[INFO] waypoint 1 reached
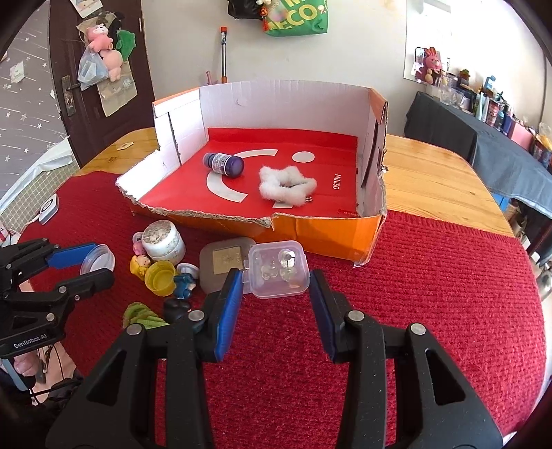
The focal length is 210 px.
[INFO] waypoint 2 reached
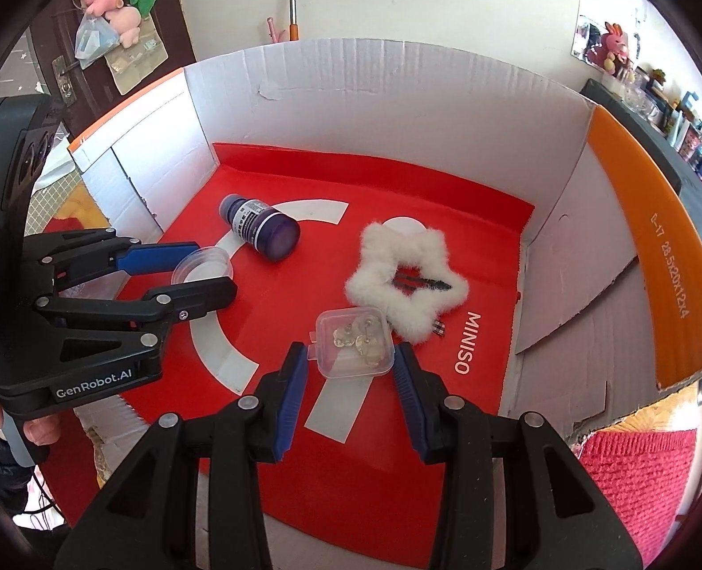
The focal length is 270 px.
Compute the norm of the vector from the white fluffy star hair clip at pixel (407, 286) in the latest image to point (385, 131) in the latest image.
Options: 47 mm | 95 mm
95 mm
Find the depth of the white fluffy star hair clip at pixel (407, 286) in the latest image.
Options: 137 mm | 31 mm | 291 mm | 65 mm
137 mm
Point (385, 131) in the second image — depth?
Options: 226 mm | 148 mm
148 mm
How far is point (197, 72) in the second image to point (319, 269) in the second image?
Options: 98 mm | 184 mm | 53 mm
184 mm
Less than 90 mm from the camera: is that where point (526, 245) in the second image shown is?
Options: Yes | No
No
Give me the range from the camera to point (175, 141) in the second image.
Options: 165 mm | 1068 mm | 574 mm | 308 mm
165 mm
